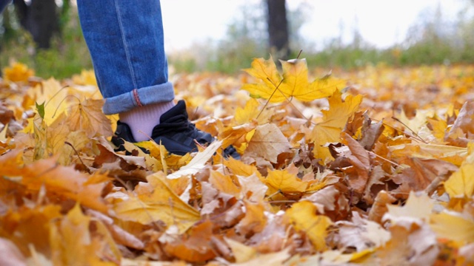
Query: The black sneaker seen at [172, 134]: how long?
Result: It comes to about 0.25 metres.
Query: Tell me how wide the black sneaker seen at [172, 134] is.
Result: Around 0.11 metres, I'd say.
Query: Tell me how long the rolled-up jeans cuff seen at [139, 98] is, end to end.
Result: around 0.15 metres
Query: Depth to the white sock seen at [144, 119], please.
Result: About 1.46 metres from the camera.
Query: Work out how far the rolled-up jeans cuff seen at [139, 98] is from the white sock seen at [144, 119].
Result: Roughly 0.06 metres in a straight line.
